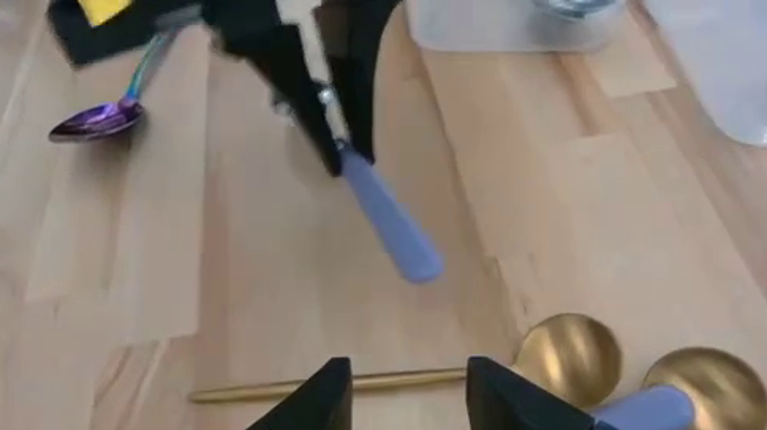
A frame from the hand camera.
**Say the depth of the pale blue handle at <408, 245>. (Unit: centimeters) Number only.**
20.4

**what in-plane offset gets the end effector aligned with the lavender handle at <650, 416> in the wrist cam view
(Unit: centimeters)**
9.7 right / 5.8 down

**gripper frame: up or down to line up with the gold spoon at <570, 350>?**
down

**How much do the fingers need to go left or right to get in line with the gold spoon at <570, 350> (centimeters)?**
7.1 right

